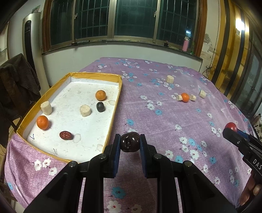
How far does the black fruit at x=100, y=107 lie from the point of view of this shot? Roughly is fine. 24 centimeters
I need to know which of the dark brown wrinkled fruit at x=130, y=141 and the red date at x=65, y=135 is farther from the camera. the red date
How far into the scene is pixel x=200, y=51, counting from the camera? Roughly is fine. 99 centimeters
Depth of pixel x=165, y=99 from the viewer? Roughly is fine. 32 centimeters
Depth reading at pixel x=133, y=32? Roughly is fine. 111 centimeters
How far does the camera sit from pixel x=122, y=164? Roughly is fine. 16 centimeters
